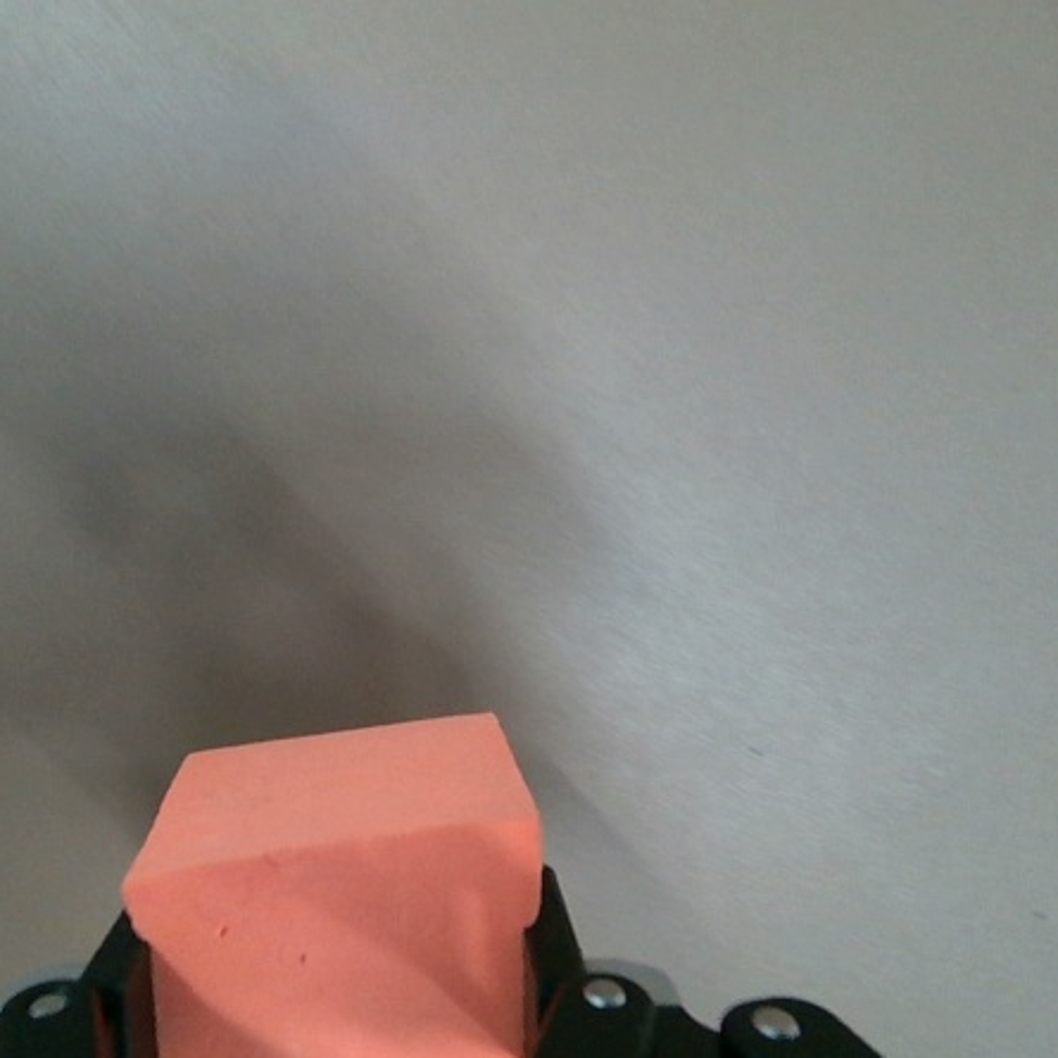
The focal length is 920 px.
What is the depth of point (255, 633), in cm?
21.0
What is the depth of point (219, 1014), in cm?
13.1
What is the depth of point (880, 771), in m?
0.204
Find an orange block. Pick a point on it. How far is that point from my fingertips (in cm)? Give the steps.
Where the fingertips would meet: pixel (351, 907), depth ≈ 16.4 cm
Orange block: pixel (329, 890), depth ≈ 13.0 cm
Ahead = object depth - fingertip depth = 13.0 - 16.4 = -3.4 cm
Right of the fingertips ≈ -0.1 cm
Down from the fingertips ≈ -1.5 cm
Straight-line distance = √(ahead² + right² + down²) = √((-3.4)² + (-0.1)² + (-1.5)²) = 3.7 cm
